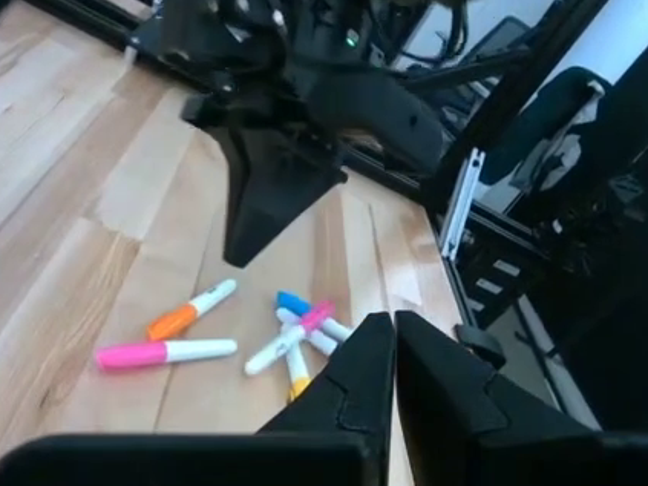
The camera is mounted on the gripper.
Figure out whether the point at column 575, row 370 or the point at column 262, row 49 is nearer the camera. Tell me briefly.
The point at column 262, row 49 sits closer.

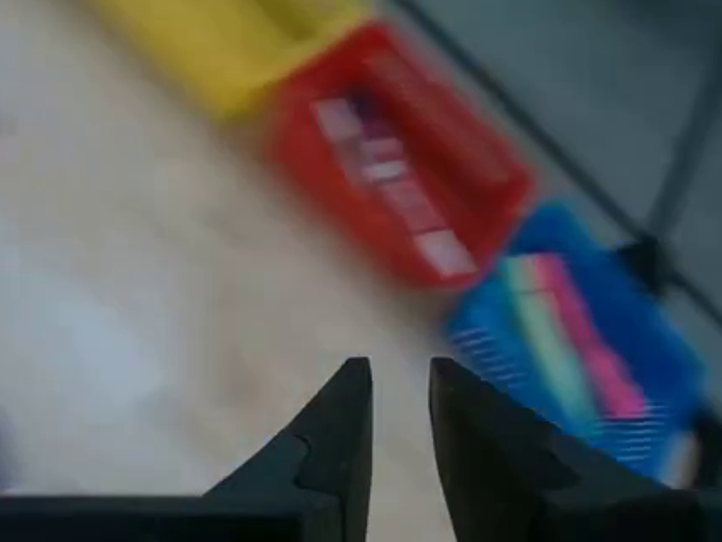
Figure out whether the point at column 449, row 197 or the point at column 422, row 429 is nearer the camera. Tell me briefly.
The point at column 422, row 429 sits closer.

